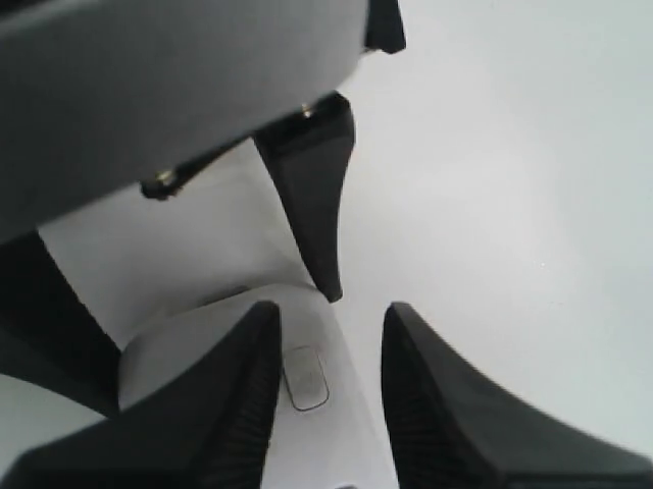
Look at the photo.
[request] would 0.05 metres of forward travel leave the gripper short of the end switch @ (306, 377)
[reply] No
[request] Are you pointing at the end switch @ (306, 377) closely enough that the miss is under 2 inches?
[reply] Yes
